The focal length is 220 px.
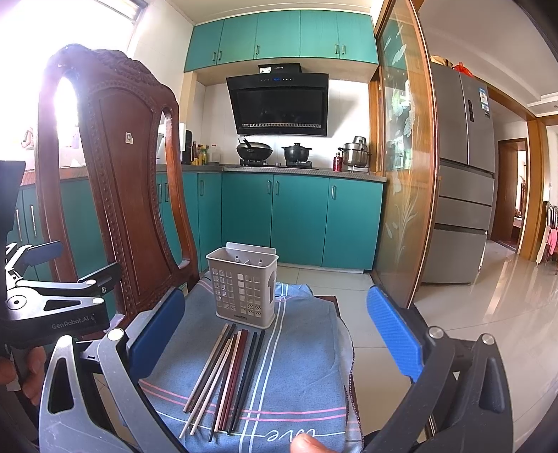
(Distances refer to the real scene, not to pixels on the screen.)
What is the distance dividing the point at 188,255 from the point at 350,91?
2172mm

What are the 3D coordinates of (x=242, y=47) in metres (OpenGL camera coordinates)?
(-0.324, 1.627, -1.476)

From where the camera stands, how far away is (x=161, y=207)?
1.013 metres

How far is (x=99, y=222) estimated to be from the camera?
0.284 m

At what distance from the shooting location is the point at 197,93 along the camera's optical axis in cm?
191.1

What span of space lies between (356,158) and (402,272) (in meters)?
1.158

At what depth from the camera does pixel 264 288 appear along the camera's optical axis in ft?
1.386

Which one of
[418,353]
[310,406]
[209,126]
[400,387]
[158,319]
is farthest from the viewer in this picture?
[209,126]

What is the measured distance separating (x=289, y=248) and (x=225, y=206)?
24.47 inches

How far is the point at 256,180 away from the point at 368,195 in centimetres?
86.6

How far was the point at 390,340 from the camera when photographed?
8.5 centimetres

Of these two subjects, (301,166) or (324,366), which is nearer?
(324,366)

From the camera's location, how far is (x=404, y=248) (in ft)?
3.606

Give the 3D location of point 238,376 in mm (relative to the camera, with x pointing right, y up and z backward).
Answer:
(-68, -257, -306)

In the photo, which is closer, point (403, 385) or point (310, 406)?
point (310, 406)

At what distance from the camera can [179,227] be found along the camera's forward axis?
547 millimetres

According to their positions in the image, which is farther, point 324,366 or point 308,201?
point 308,201

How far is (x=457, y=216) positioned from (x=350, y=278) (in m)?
1.024

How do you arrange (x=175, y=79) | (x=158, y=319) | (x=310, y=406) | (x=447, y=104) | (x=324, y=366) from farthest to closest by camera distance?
(x=175, y=79) → (x=447, y=104) → (x=324, y=366) → (x=310, y=406) → (x=158, y=319)

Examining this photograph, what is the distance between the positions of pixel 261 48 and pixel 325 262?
1.951m

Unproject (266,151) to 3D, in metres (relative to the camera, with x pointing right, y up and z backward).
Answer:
(-0.109, 0.645, -1.810)

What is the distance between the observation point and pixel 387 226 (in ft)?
4.734

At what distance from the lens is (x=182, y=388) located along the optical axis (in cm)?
25.7
